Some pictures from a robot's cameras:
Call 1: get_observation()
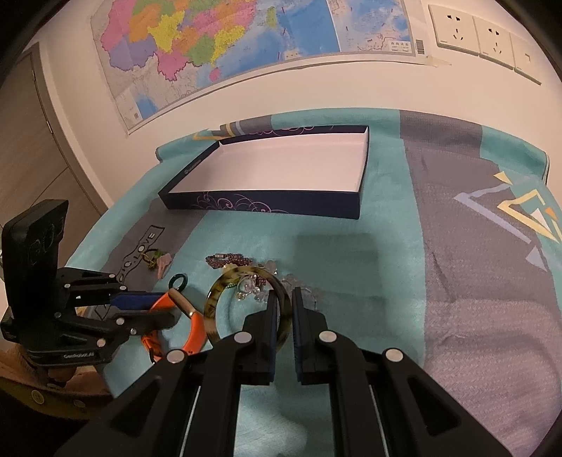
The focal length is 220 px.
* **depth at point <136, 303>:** 15.7 cm
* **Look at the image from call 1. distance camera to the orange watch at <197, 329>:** 14.3 cm
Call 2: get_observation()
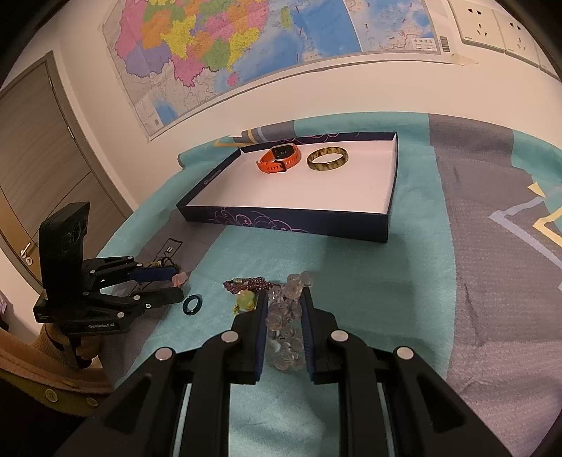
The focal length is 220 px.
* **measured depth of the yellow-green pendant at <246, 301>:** 16.9 cm
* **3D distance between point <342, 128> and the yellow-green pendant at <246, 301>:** 33.5 cm
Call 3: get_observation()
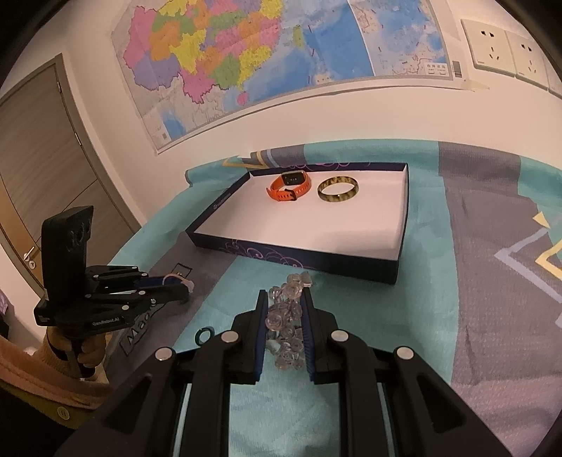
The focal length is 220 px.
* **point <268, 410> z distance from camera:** 12.6 cm
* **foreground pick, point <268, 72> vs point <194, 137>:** Point <268, 72>
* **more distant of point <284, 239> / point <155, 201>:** Point <155, 201>
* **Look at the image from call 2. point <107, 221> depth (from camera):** 109.1 cm
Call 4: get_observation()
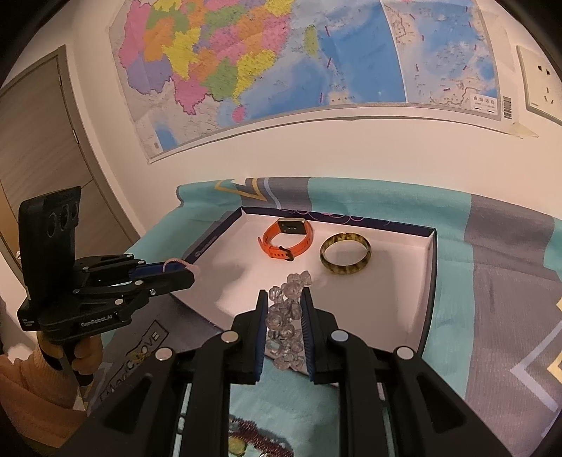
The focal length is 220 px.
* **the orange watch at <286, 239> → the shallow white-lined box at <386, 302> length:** 16.4 cm
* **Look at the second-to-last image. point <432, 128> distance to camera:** 25.3 cm
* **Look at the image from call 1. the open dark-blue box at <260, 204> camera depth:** 23.2 cm
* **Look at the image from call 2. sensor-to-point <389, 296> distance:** 13.8 cm
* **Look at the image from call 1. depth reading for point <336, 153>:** 29.6 cm
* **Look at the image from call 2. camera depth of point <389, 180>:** 22.6 cm
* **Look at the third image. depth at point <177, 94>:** 44.8 cm
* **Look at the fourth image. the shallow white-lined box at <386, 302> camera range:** 18.8 cm
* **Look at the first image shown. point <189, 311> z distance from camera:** 14.9 cm
